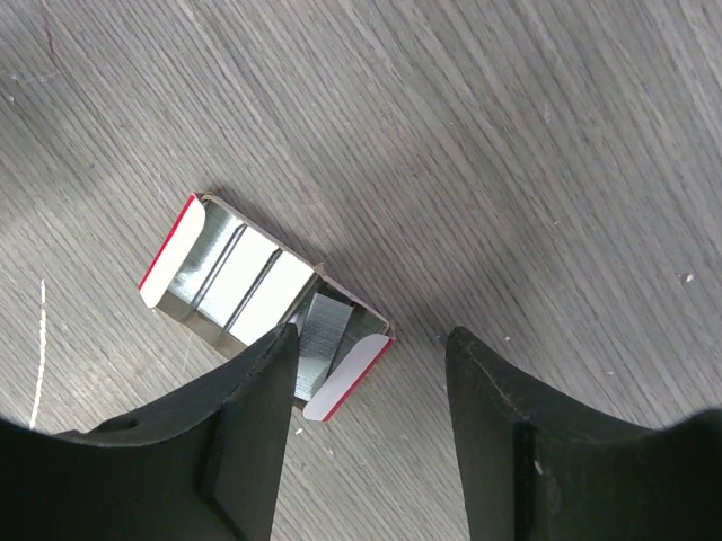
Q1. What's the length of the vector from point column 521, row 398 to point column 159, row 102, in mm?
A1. 127 mm

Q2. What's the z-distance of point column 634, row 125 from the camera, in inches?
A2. 4.9 in

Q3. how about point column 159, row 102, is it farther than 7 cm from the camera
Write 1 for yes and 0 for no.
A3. 1

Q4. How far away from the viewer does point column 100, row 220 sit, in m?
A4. 0.159 m

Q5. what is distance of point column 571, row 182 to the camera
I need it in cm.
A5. 13.1 cm

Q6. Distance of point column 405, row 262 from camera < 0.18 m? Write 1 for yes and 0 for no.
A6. 1

